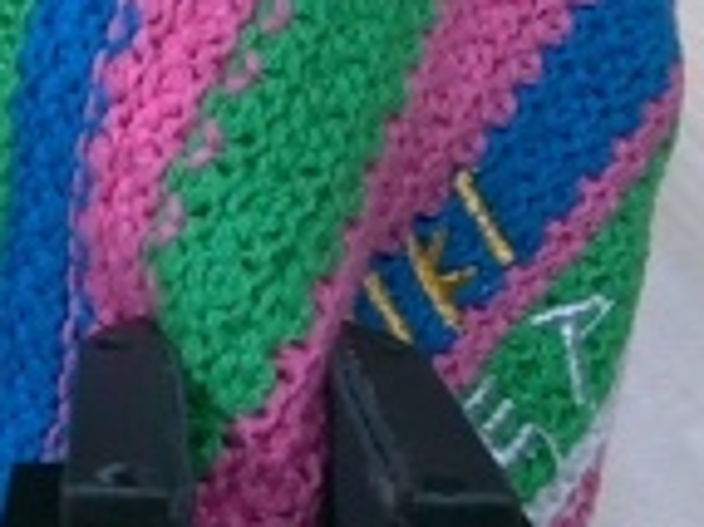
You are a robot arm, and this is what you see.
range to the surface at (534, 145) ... 120 millimetres
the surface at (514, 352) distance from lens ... 122 millimetres
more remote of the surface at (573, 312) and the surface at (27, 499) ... The surface at (573, 312)
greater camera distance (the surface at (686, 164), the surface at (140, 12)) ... The surface at (686, 164)
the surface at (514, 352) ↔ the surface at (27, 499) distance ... 61 millimetres
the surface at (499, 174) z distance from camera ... 119 millimetres
